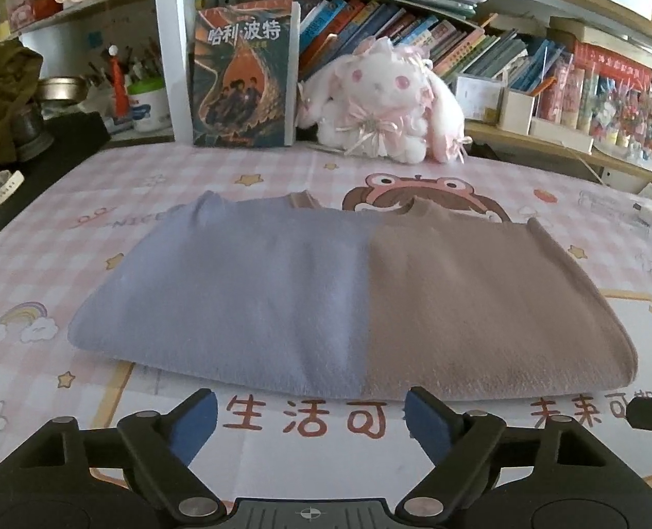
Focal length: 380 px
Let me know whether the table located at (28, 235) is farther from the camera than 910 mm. no
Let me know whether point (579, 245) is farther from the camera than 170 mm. yes
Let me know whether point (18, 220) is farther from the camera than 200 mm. yes
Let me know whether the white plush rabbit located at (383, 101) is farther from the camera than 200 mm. yes
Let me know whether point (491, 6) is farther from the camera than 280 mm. yes
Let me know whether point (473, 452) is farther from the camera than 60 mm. yes
